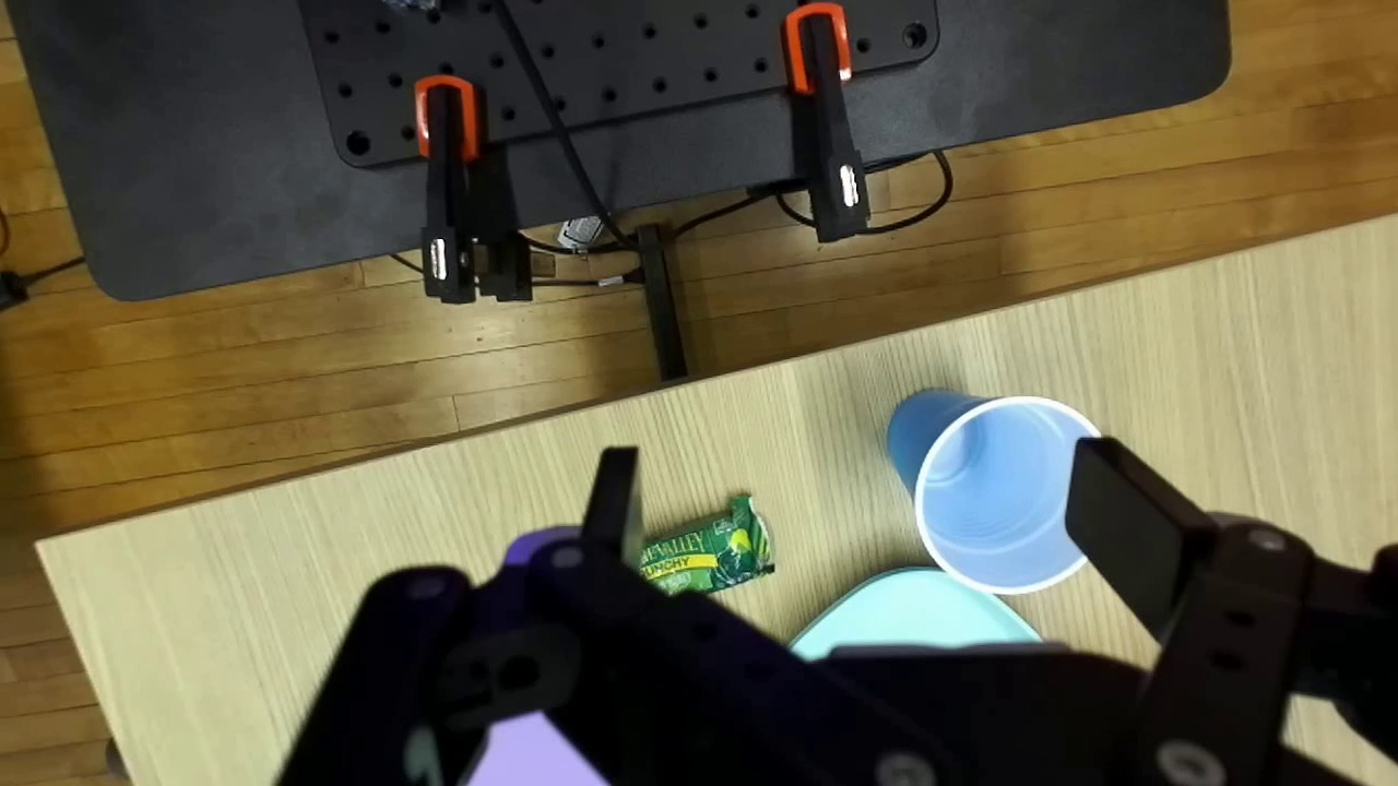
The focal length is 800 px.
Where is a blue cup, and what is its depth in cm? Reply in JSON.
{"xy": [998, 491], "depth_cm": 43.8}
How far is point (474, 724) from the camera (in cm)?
10.3
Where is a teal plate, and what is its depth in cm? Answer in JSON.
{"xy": [919, 611], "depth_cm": 49.2}
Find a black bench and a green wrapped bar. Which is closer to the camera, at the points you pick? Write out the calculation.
Black bench: at (220, 197), depth ~ 41.1 cm
Green wrapped bar: at (706, 557), depth ~ 45.8 cm
Comparison: 41.1 < 45.8
Closer: black bench
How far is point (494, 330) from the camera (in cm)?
122.4
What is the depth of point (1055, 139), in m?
1.194
